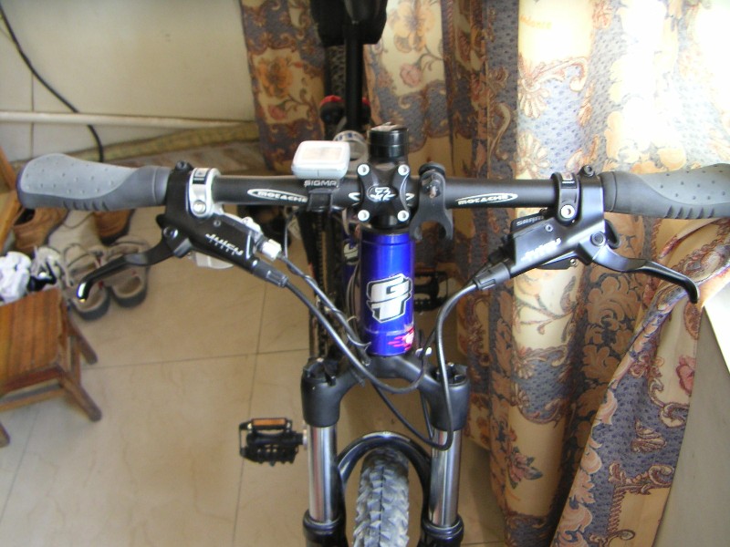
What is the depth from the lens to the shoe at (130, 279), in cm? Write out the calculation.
Opposite edges: (129, 236), (125, 308)
Real size across the view: about 18.6 cm
Size in pixels = sqrt((129 - 125)^2 + (308 - 236)^2) = 72 px
Focal length: about 780 px
Distance = focal length * real size / size in pixels = 780 * 18.6 / 72 = 201.5 cm
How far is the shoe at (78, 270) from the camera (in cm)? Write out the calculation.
Opposite edges: (78, 243), (88, 321)
Real size across the view: about 20.4 cm
Size in pixels = sqrt((88 - 78)^2 + (321 - 243)^2) = 79 px
Distance = focal length * real size / size in pixels = 780 * 20.4 / 79 = 201.4 cm
